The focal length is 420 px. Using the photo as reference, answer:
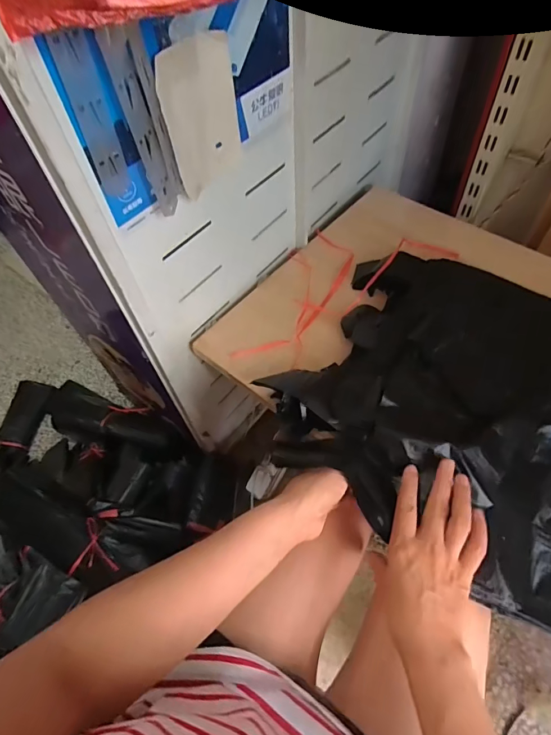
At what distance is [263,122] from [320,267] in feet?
0.78

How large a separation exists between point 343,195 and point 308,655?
743 mm

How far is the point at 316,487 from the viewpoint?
0.39 meters

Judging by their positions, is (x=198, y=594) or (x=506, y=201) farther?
(x=506, y=201)

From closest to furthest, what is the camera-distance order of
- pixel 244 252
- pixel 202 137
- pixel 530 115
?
pixel 202 137, pixel 244 252, pixel 530 115

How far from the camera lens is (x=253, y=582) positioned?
1.172ft

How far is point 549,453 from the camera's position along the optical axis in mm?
481

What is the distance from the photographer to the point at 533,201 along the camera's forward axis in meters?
0.81

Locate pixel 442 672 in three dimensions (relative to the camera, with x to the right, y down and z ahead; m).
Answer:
(0.135, 0.246, 0.336)

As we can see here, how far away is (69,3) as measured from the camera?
0.899ft

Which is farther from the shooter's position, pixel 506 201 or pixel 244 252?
pixel 506 201

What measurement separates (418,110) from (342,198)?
0.25 meters

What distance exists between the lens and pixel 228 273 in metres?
0.64

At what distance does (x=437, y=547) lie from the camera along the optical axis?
393 millimetres

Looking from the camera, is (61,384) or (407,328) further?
(61,384)

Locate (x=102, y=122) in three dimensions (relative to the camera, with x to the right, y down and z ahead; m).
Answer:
(-0.151, -0.213, 0.363)

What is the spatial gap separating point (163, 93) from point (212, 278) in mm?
264

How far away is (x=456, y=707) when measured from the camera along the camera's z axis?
1.033 feet

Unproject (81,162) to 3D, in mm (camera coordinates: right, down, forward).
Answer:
(-169, -179, 364)

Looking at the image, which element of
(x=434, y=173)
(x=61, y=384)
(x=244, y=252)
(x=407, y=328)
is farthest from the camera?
(x=61, y=384)

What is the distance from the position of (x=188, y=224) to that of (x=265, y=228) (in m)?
0.18

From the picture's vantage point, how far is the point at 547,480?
0.47 meters

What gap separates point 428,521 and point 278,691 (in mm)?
207
